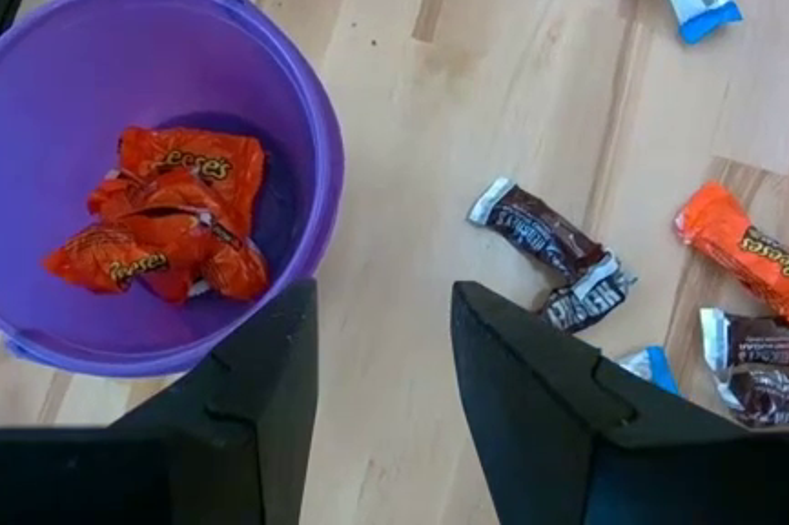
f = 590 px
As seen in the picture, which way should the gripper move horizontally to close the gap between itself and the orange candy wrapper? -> right
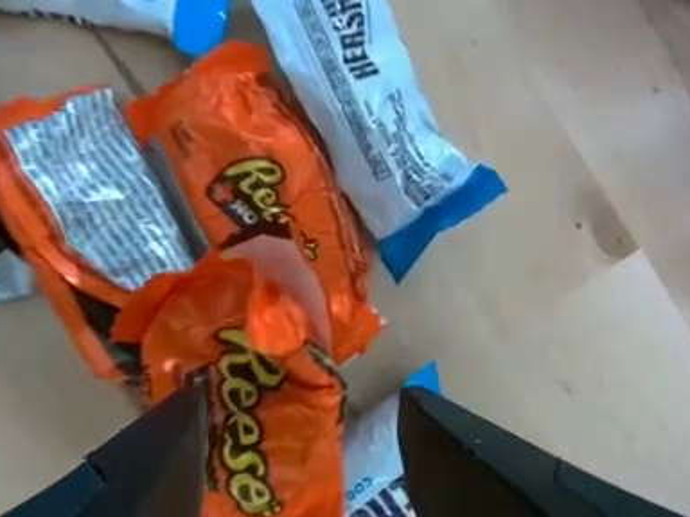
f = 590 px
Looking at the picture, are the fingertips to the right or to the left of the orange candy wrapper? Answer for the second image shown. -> right
